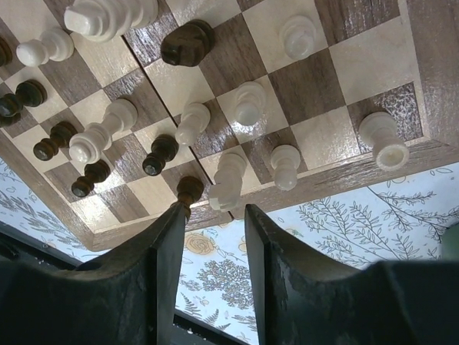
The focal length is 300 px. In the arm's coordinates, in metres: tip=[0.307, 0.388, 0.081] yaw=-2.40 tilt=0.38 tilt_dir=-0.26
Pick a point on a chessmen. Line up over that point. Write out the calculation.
Chessmen: at (31, 95)
Going straight down, the gripper lands at: (214, 204)
Error right in the image ≈ -0.114 m
Error up in the image ≈ 0.043 m
Image right, in the arm's axes = (cos(yaw), sin(yaw)) = (cos(-2.40), sin(-2.40)) = (-0.737, -0.675)
Image up, in the arm's axes = (-sin(yaw), cos(yaw)) = (0.675, -0.737)
Move = error right * image right + error up * image up = -0.114 * (-0.737, -0.675) + 0.043 * (0.675, -0.737) = (0.113, 0.045) m
Target = tip + move = (0.307, 0.388) + (0.113, 0.045) = (0.420, 0.433) m
Distance to move = sqrt(0.113^2 + 0.045^2) = 0.122 m
Lined up already (within 0.02 m)? 0.122 >= 0.02, so no
